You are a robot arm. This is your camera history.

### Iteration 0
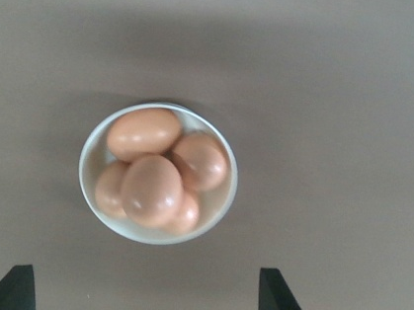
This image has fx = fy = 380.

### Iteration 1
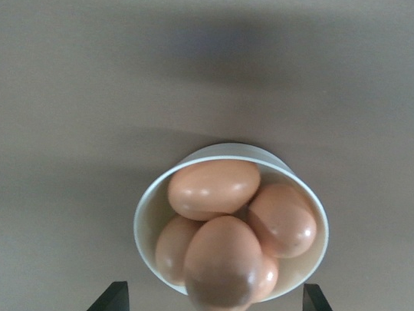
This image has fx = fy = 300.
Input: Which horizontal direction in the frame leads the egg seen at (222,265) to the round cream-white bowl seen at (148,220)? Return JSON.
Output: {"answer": "left"}
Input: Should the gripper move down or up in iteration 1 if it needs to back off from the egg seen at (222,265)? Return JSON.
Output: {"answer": "down"}
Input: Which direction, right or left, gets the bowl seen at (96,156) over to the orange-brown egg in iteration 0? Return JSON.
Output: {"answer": "right"}
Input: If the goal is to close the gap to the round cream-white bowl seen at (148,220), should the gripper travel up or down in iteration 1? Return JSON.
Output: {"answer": "up"}
